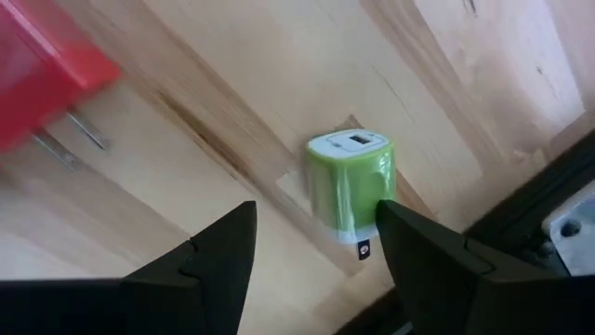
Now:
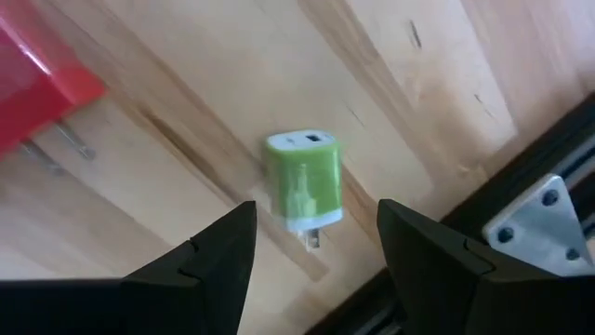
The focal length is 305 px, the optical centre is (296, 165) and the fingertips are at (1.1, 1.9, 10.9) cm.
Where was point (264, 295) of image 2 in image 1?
[293, 292]
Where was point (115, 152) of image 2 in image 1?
[134, 141]
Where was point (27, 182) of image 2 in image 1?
[42, 173]
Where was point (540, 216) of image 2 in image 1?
out of view
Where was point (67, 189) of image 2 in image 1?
[85, 181]
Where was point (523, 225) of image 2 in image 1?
[591, 218]
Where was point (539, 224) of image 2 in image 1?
out of view
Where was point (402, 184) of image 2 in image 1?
[447, 172]
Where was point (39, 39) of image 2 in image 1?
[43, 18]
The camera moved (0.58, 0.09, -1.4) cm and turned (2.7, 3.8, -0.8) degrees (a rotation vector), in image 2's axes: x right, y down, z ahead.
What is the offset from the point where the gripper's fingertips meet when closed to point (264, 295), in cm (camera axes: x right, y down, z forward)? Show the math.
Match in image 1: (293, 292)
Lens distortion: small
Without the rotation = (293, 292) rotated by (-2.7, -3.8, 0.8) degrees = (271, 309)
Parallax in y = 309 - 295 = 14 px
Pixels from centre = 309 - 165 = 144 px
Depth = (focal length * move down - pixels from centre * move ahead) / parallax = (305 * 0.09 - 144 * (-1.4)) / 14 = (27.45 - (-201.6)) / 14 = 229.05 / 14 = 16.4 cm
Right of the camera = (x - centre x) * depth / focal length = (264 - 296) * 16.4 / 305 = -1.7 cm
Down from the camera = (y - centre y) * depth / focal length = (295 - 165) * 16.4 / 305 = 7.0 cm
Offset = (right, down, depth) - fingertips = (-1.7, 7.0, 16.4) - (1.1, 1.9, 10.9) = (-2.8, 5.1, 5.5) cm
Between the fingers? no
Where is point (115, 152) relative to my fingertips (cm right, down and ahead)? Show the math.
Match in image 1: (134, 141)
Lens distortion: small
Without the rotation = (134, 141) rotated by (-2.7, -3.8, 0.8) degrees = (108, 152)
Parallax in x = 108 - 115 = -7 px, too small to triangulate
Depth by eye ~ 12.5 cm
Right of the camera = (x - centre x) * depth / focal length = (115 - 296) * 12.5 / 305 = -7.4 cm
Down from the camera = (y - centre y) * depth / focal length = (152 - 165) * 12.5 / 305 = -0.5 cm
Offset = (right, down, depth) - fingertips = (-7.4, -0.5, 12.5) - (1.1, 1.9, 10.9) = (-8.5, -2.4, 1.6) cm
Between the fingers? no
